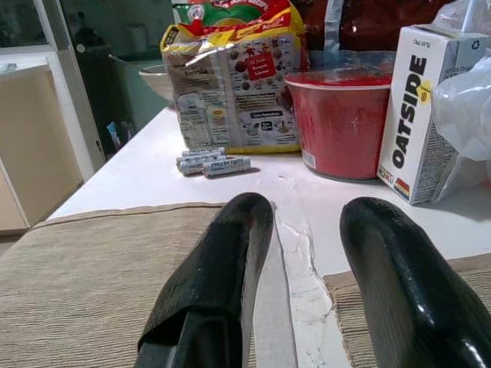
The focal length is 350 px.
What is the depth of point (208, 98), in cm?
38.3
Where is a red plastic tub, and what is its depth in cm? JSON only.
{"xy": [340, 104], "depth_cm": 28.6}
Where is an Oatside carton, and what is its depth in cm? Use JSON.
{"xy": [434, 54], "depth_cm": 22.1}
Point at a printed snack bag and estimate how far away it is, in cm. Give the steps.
Pixel: (227, 71)
Opposite edges: (174, 95), (305, 65)
Size in the image = √((305 - 174)² + (95 - 65)²) = 134 px
Physical size ≈ 14.8 cm
Depth = focal length × physical size / size in the image = 350 × 14.8 / 134 = 38.7 cm
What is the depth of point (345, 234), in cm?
10.3
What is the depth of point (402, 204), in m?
0.279
